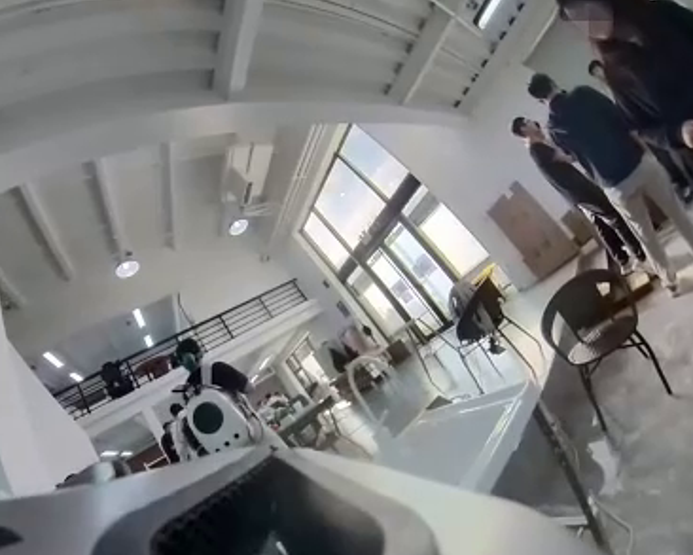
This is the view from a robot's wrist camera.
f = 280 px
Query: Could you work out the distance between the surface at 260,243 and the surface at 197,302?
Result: 251 centimetres
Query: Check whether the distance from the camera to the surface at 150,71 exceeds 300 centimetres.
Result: No
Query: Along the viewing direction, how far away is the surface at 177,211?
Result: 586 centimetres
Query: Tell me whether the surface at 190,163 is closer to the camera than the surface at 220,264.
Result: Yes
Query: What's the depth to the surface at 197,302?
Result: 642 centimetres
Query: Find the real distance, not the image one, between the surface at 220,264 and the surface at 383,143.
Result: 499 centimetres
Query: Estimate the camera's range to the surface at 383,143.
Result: 522 centimetres
